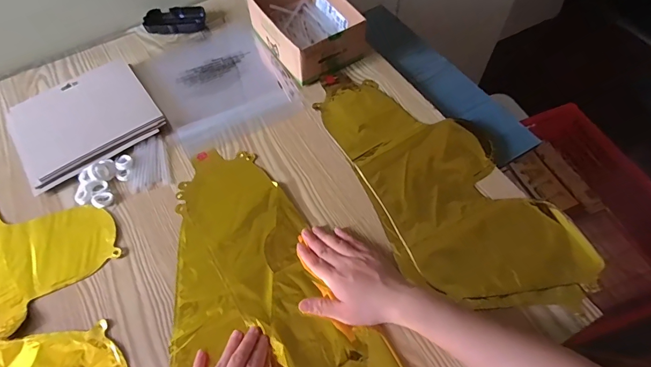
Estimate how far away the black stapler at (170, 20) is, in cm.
69.2
